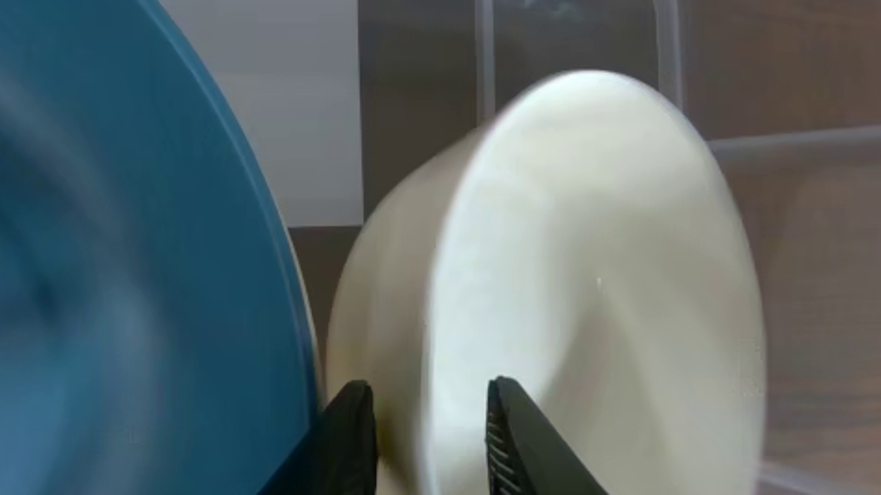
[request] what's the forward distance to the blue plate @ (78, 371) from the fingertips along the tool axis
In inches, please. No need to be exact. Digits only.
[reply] 1
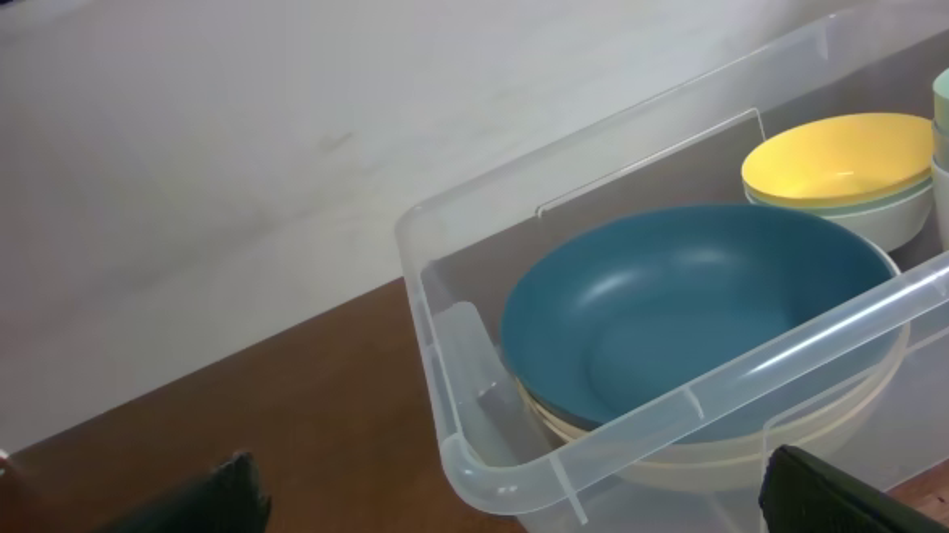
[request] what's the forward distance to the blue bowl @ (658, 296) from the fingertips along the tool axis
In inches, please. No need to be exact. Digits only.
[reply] 10
